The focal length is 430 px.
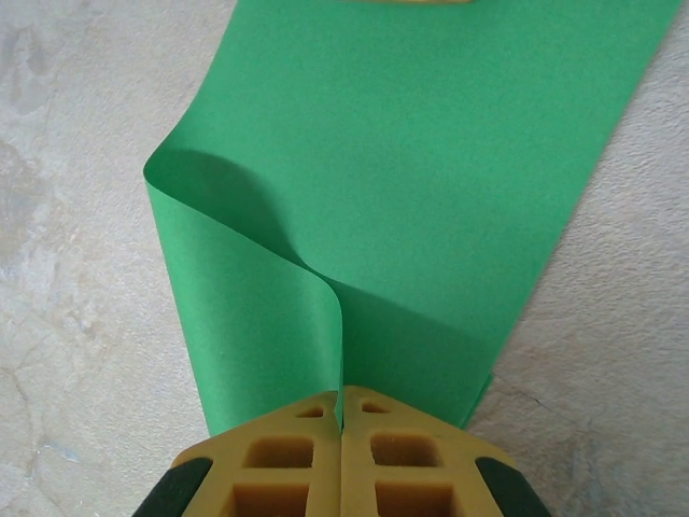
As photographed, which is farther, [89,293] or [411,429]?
[89,293]

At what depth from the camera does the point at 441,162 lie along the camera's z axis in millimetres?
85

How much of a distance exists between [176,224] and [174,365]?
0.04 metres

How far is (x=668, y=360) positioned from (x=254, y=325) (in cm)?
8.3

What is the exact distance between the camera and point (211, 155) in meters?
0.11

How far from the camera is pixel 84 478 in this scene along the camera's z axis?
0.432ft

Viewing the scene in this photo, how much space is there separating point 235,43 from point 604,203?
0.10 m

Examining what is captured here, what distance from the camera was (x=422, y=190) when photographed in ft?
0.28

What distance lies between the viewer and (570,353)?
0.08 meters

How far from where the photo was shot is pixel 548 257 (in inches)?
3.16

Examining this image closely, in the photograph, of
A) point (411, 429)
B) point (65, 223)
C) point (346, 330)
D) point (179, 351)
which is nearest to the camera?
point (411, 429)

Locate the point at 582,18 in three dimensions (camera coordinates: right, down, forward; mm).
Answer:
(44, -43, 77)

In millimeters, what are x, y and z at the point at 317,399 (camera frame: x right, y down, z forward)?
(-5, 29, 85)

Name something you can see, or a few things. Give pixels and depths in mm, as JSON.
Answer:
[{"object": "paper", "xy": [431, 162], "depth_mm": 86}]

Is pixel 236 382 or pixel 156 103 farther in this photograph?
pixel 156 103

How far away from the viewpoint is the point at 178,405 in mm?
117

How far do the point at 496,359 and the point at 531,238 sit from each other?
0.02m

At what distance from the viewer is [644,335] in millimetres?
74
